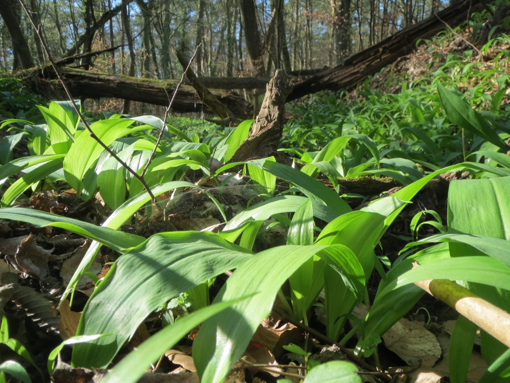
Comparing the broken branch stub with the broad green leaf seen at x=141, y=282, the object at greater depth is the broken branch stub.
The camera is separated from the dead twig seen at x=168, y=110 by 0.505 meters.
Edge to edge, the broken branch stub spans 0.055 meters.
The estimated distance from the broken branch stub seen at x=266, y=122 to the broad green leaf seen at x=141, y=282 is 0.545 meters.
